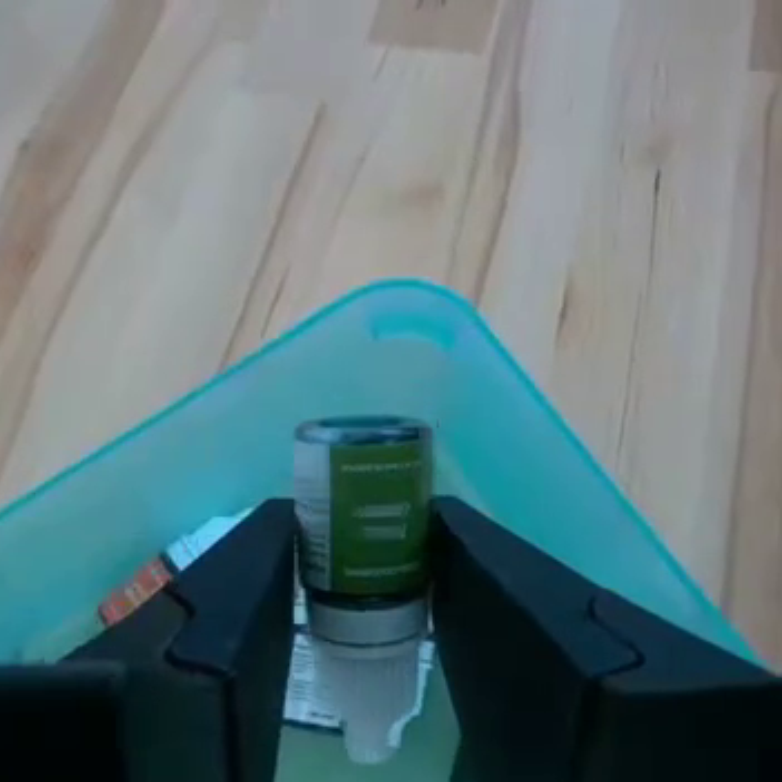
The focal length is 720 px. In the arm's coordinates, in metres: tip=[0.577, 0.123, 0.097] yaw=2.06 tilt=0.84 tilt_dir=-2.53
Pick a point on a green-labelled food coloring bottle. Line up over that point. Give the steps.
Green-labelled food coloring bottle: pixel (364, 520)
Spot straight below the gripper: (365, 534)
Gap right in the image ≈ 0.001 m
Gap up in the image ≈ -0.005 m
Image right, in the arm's axes = (cos(yaw), sin(yaw)) = (cos(2.06), sin(2.06)) = (-0.470, 0.883)
Image up, in the arm's axes = (-sin(yaw), cos(yaw)) = (-0.883, -0.470)
Move = gap right * image right + gap up * image up = 0.001 * (-0.470, 0.883) + (-0.005) * (-0.883, -0.470) = (0.004, 0.003) m
Target = tip + move = (0.577, 0.123) + (0.004, 0.003) = (0.581, 0.126) m
Distance to move = sqrt(0.004^2 + 0.003^2) = 0.005 m
Lined up before moving (within 0.02 m)? 0.005 < 0.02, so yes
